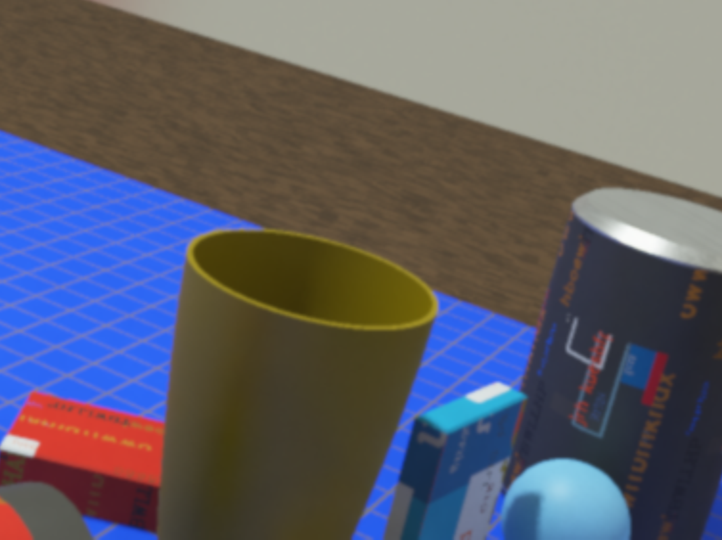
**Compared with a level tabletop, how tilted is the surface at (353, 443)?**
84°

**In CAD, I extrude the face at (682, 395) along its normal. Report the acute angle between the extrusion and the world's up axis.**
90°

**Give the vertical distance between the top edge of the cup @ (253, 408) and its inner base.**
4.0 in

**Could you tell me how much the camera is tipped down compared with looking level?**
18°

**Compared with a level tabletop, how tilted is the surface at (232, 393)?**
86°

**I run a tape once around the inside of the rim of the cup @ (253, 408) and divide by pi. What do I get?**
2.5 in

